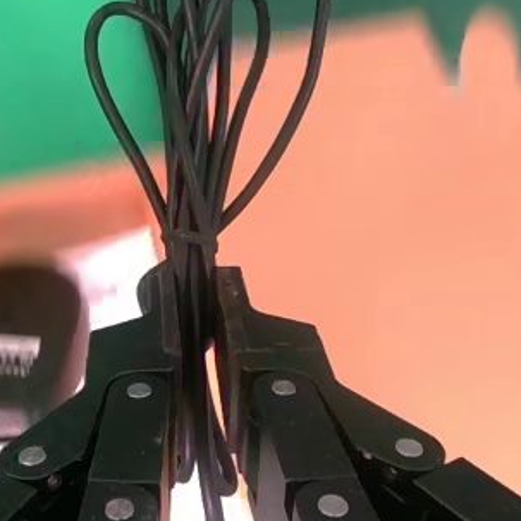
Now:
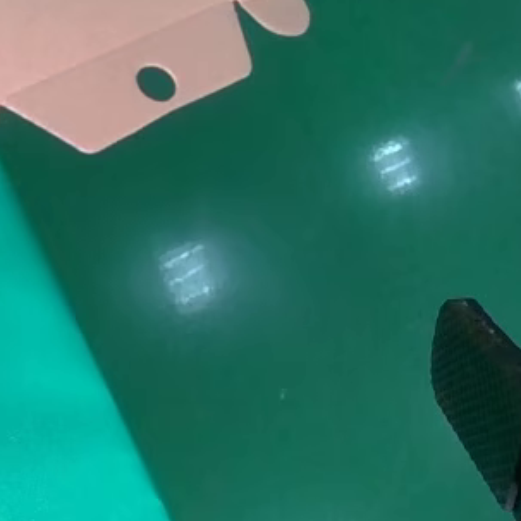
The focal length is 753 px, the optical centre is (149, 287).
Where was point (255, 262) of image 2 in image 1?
out of view
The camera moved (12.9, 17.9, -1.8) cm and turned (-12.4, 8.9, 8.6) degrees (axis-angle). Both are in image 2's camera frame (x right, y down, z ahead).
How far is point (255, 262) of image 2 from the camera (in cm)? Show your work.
Same point in image 1: out of view, so can't triangulate
Depth ≈ 53.7 cm
